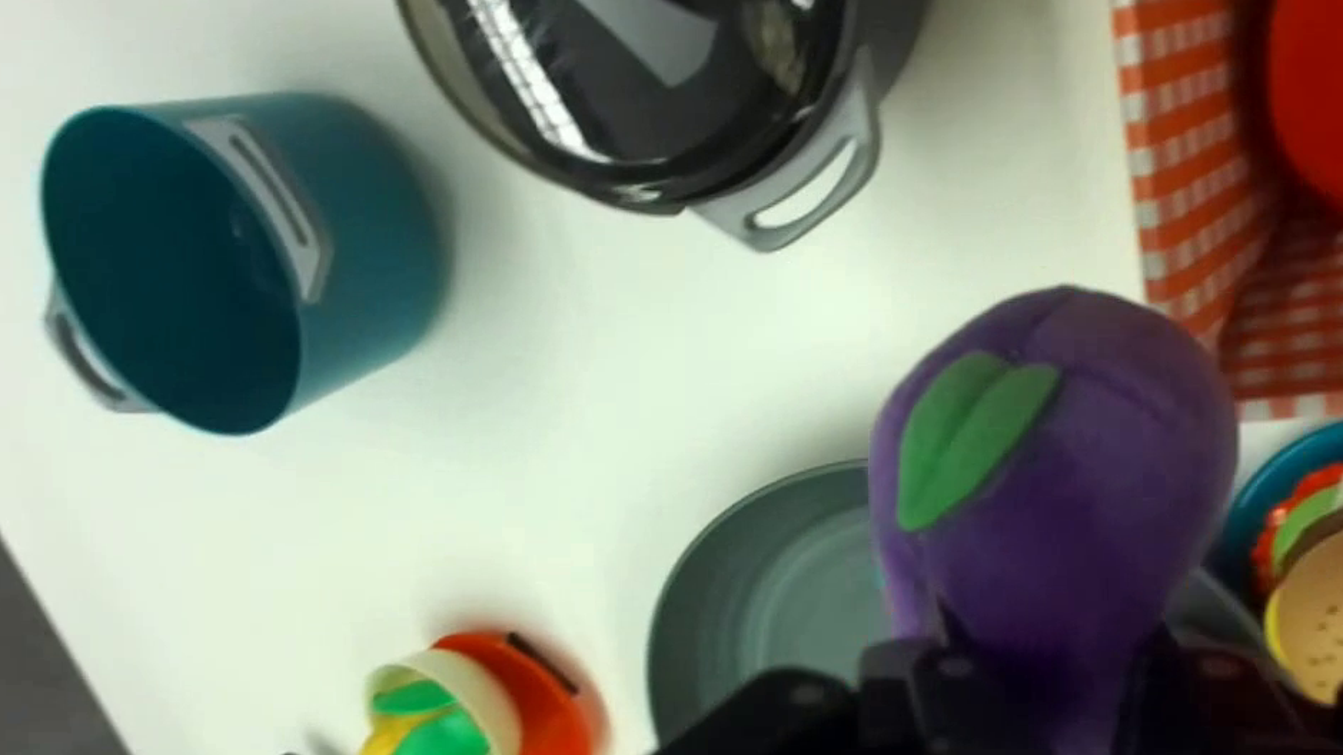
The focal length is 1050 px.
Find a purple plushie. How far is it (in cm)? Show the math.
Position in the image: (1081, 458)
Opposite edges: (968, 640), (1128, 301)
Apparent size = sqrt((1128 - 968)^2 + (640 - 301)^2) = 375 px
True size ≈ 5.0 cm
Depth = focal length * true size / apparent size = 1050 * 5.0 / 375 = 14.0 cm
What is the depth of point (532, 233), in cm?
39.2
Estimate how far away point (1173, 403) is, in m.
0.132
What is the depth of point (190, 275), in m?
0.411
